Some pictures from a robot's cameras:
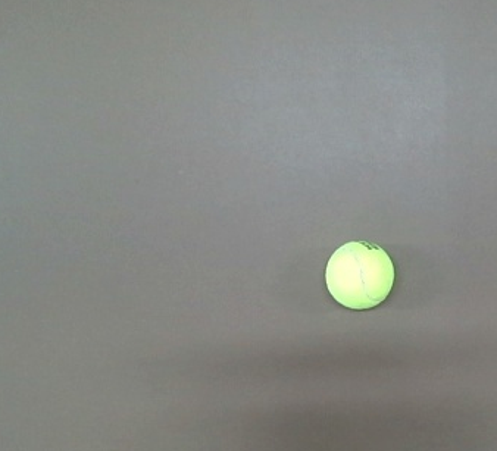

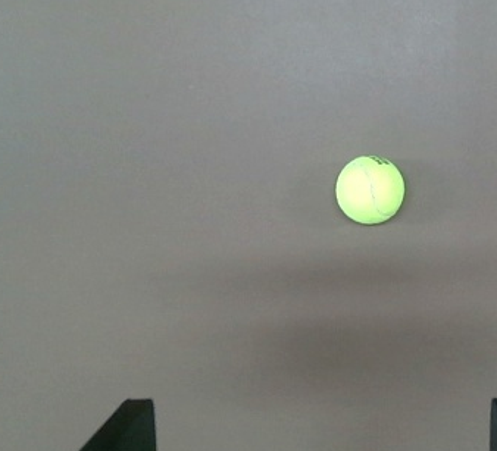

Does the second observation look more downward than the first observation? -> yes
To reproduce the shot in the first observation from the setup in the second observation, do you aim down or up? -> up
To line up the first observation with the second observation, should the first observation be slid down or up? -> up
